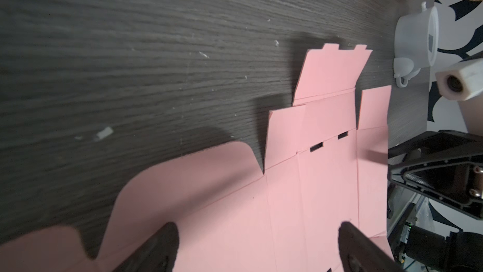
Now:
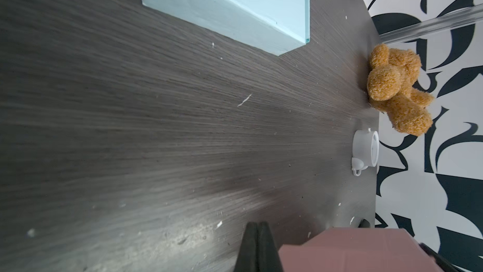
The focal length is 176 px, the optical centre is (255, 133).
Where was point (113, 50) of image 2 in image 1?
out of view
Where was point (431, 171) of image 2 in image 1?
out of view
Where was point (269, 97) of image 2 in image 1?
out of view
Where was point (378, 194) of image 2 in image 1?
[430, 119]
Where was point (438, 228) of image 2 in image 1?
out of view
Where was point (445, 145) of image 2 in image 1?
out of view
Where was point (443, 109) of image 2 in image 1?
out of view
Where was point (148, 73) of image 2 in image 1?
out of view
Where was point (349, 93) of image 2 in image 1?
out of view
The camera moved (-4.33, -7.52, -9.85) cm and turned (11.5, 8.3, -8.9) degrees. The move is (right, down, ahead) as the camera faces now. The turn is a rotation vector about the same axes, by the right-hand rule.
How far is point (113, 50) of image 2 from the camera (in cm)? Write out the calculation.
Match in image 1: out of view, so can't triangulate
Depth by eye ≈ 10.7 cm
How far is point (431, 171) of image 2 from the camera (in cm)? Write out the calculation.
Match in image 1: out of view, so can't triangulate
Depth by eye ≈ 60.3 cm
